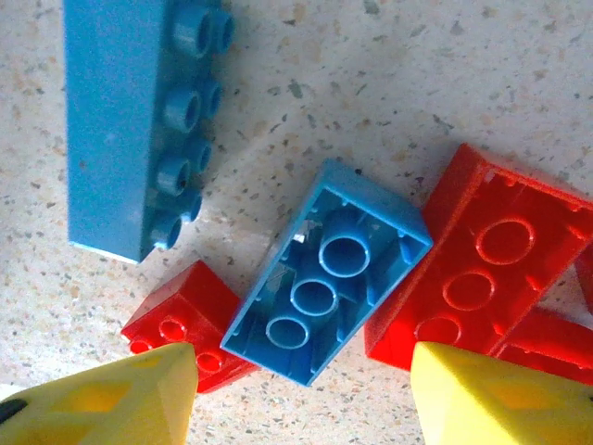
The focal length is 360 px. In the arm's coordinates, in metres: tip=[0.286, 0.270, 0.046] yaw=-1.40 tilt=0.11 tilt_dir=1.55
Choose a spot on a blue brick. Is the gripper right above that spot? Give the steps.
Blue brick: pixel (355, 238)
Where the gripper would land: (308, 324)
Gap right in the picture ≈ 0.012 m
Gap up in the picture ≈ 0.029 m
Picture right, in the arm's axes = (cos(yaw), sin(yaw)) = (cos(-1.40), sin(-1.40)) = (0.170, -0.985)
Picture up, in the arm's axes = (-sin(yaw), cos(yaw)) = (0.985, 0.170)
Move = gap right × picture right + gap up × picture up = 0.012 × (0.170, -0.985) + 0.029 × (0.985, 0.170) = (0.031, -0.007) m
Target = tip + move = (0.286, 0.270) + (0.031, -0.007) = (0.317, 0.263) m
Length of the move = √(0.031² + (-0.007)²) = 0.032 m
Lined up (within 0.02 m)? 0.032 ≥ 0.02, so no
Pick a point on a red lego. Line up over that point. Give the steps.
Red lego: pixel (190, 310)
Where the gripper would land: (308, 324)
Gap right in the picture ≈ -0.038 m
Gap up in the picture ≈ -0.001 m
Picture right, in the arm's axes = (cos(yaw), sin(yaw)) = (cos(-1.40), sin(-1.40)) = (0.170, -0.985)
Picture up, in the arm's axes = (-sin(yaw), cos(yaw)) = (0.985, 0.170)
Move = gap right × picture right + gap up × picture up = -0.038 × (0.170, -0.985) + (-0.001) × (0.985, 0.170) = (-0.007, 0.037) m
Target = tip + move = (0.286, 0.270) + (-0.007, 0.037) = (0.279, 0.307) m
Length of the move = √((-0.007)² + 0.037²) = 0.038 m
Lined up before the move (within 0.02 m)? 0.038 ≥ 0.02, so no
